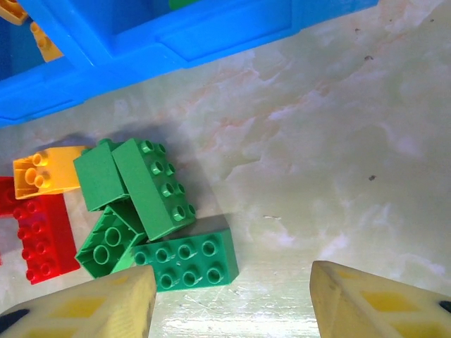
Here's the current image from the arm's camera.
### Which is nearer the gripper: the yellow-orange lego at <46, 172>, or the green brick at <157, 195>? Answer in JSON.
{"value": "green brick"}

